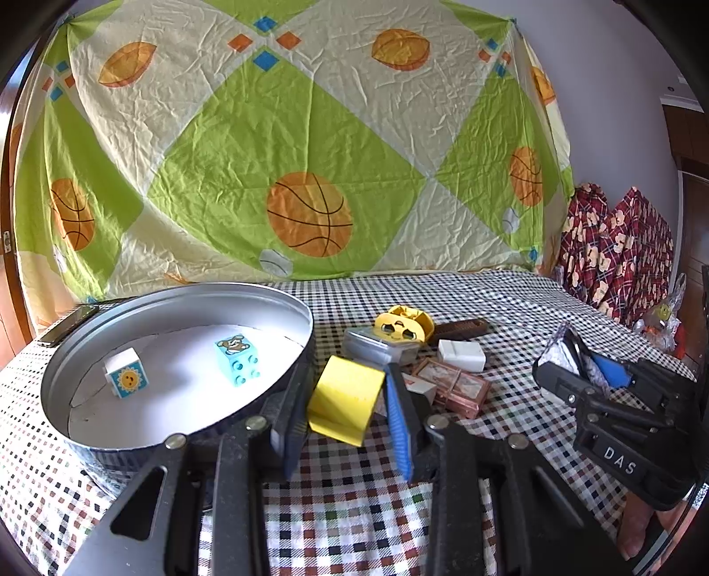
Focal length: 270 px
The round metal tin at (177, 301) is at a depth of 30.2 cm.
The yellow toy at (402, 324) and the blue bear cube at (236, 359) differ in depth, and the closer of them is the blue bear cube.
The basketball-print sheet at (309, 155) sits 41.9 cm from the camera.
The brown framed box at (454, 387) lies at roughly 21.7 cm from the camera.
